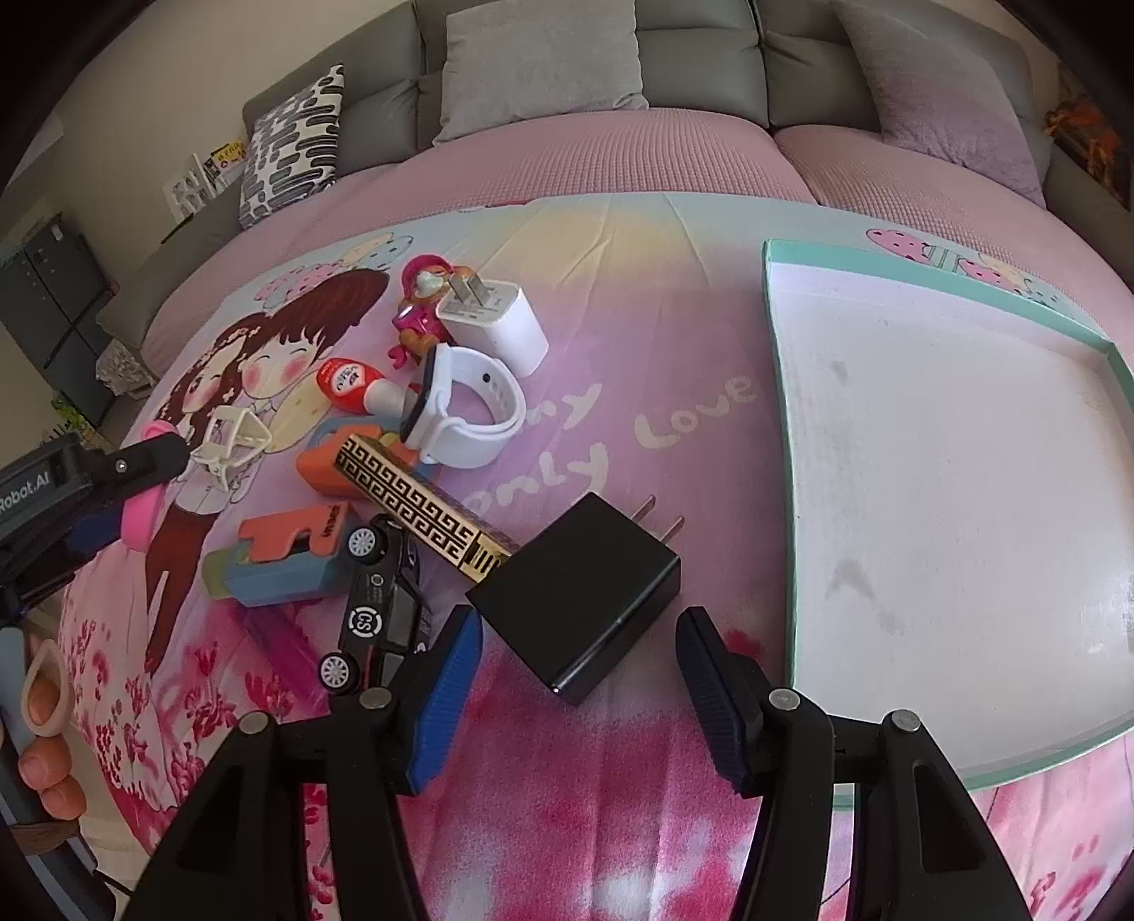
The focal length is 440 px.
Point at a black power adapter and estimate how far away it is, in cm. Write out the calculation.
Position in the image: (592, 580)
Endpoints: (516, 654), (646, 531)
Span in pixels = sqrt((646 - 516)**2 + (654 - 531)**2) = 179 px
True span ~ 5.0 cm
Depth = focal length * true span / span in pixels = 440 * 5.0 / 179 = 12.3 cm
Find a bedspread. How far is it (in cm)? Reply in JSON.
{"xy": [600, 804], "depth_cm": 10.6}
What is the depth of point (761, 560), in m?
0.135
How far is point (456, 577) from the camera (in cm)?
15.6
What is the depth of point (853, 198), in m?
0.307
